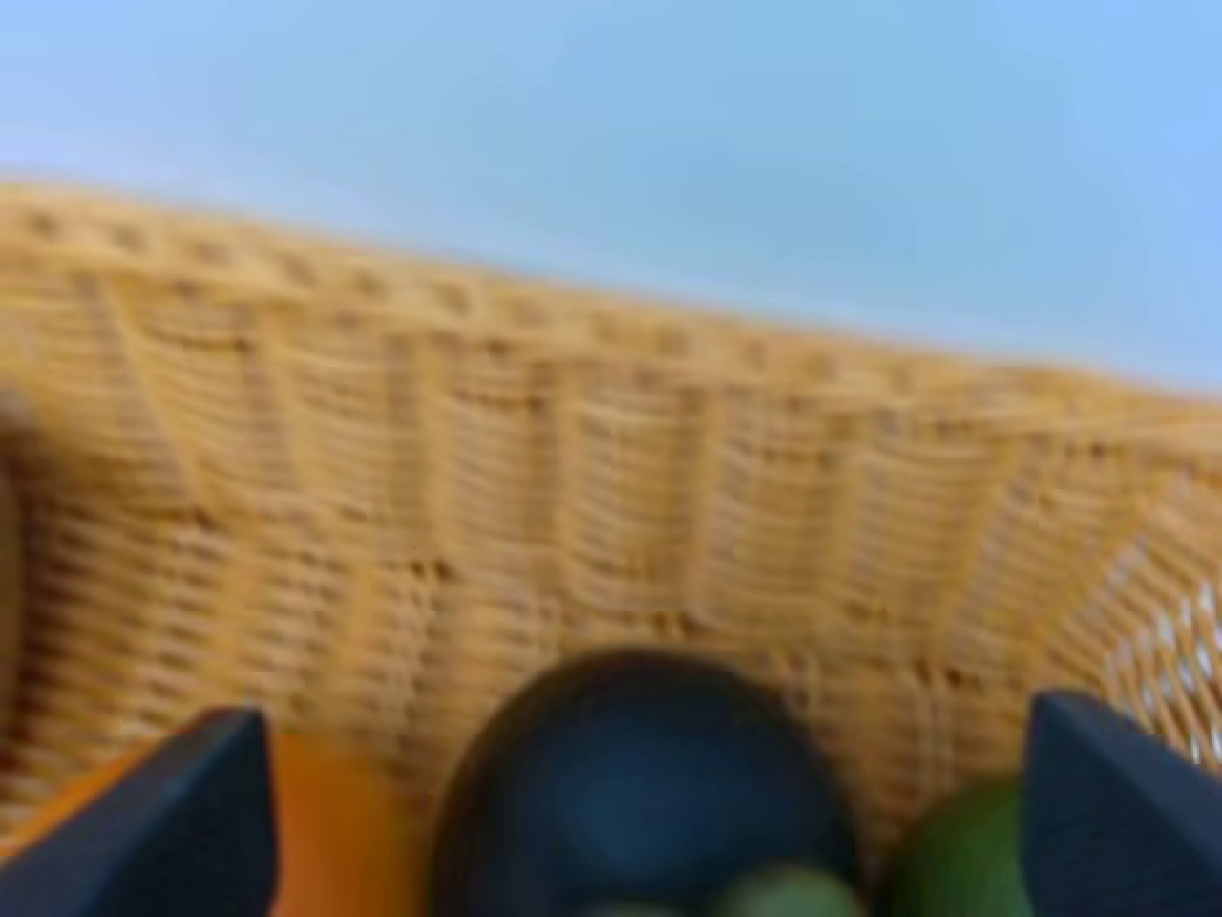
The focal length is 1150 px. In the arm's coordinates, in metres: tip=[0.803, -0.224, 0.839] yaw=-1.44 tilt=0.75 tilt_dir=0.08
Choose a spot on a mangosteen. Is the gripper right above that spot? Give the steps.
Mangosteen: pixel (638, 765)
Going straight down, the gripper lands at: (627, 801)
Gap right in the image ≈ 0.002 m
Gap up in the image ≈ 0.006 m
Image right, in the arm's axes = (cos(yaw), sin(yaw)) = (cos(-1.44), sin(-1.44)) = (0.130, -0.991)
Image up, in the arm's axes = (-sin(yaw), cos(yaw)) = (0.991, 0.130)
Move = gap right * image right + gap up * image up = 0.002 * (0.130, -0.991) + 0.006 * (0.991, 0.130) = (0.006, -0.001) m
Target = tip + move = (0.803, -0.224) + (0.006, -0.001) = (0.809, -0.225) m
Length of the move = sqrt(0.006^2 + (-0.001)^2) = 0.006 m
Lined up (within 0.02 m)? 0.006 < 0.02, so yes
